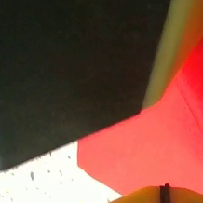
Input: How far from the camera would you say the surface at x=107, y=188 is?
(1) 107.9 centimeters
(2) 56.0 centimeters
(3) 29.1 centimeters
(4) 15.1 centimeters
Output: 4
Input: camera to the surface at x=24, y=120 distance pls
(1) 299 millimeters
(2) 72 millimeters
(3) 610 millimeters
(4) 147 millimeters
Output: 2
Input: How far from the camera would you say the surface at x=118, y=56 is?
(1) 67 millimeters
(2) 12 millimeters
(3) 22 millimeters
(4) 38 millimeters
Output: 1
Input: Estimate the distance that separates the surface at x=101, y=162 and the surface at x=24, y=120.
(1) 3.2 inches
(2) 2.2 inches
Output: 1
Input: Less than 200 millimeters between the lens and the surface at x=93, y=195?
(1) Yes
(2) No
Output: 1
